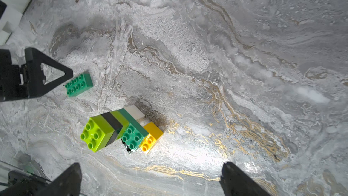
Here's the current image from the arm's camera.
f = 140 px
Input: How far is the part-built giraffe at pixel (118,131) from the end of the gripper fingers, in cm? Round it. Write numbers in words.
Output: Thirteen centimetres
